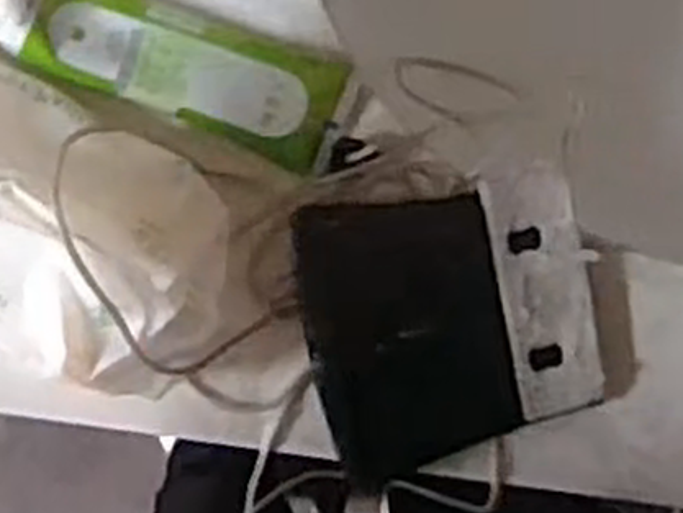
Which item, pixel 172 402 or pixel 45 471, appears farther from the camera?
pixel 45 471

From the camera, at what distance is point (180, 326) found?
49.3cm

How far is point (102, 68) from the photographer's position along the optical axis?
1.619ft

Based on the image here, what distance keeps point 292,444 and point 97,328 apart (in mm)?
100

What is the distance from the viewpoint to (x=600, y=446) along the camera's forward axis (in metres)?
0.57

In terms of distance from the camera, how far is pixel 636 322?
57.1cm

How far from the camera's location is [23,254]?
495 mm

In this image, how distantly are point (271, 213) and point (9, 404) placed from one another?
132mm

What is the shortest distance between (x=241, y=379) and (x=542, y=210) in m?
0.14

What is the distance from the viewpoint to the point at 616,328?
57.0 centimetres

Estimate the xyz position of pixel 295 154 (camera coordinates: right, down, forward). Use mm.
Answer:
(-19, -42, 537)

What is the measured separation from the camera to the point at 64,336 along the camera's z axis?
486 millimetres

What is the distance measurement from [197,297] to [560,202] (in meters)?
0.15

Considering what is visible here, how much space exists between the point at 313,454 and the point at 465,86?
0.21 m

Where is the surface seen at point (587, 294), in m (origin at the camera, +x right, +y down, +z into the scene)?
(0.099, 0.015, 0.541)

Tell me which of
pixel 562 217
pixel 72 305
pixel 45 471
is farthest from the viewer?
pixel 45 471

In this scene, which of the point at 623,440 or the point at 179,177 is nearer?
the point at 179,177

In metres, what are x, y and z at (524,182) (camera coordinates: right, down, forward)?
(0.073, -0.030, 0.533)

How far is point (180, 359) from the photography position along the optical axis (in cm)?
49.9

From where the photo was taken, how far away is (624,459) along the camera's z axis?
57.3cm

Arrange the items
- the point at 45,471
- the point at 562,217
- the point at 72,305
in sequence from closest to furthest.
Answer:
the point at 72,305, the point at 562,217, the point at 45,471

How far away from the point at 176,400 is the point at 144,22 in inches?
6.04
